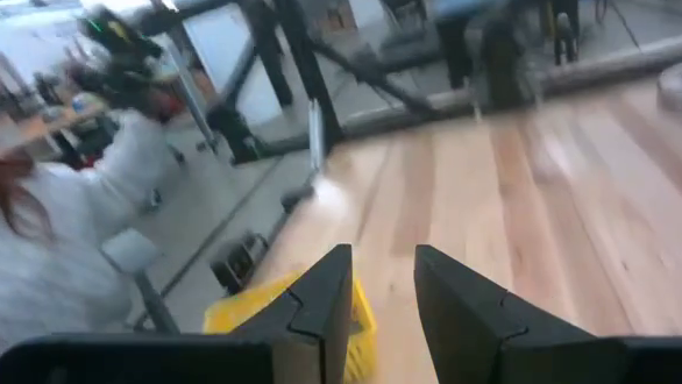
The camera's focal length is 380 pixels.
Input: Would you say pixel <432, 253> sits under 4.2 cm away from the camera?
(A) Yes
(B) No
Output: B
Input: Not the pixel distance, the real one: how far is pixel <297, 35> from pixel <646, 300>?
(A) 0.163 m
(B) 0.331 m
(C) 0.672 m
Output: C
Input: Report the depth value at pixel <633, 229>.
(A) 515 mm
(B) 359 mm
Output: B
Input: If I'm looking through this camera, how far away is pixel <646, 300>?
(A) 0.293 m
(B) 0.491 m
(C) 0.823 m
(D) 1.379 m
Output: A
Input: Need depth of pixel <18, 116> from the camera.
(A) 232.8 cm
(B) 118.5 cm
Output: A
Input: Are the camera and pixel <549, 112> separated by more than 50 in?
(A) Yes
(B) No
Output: B
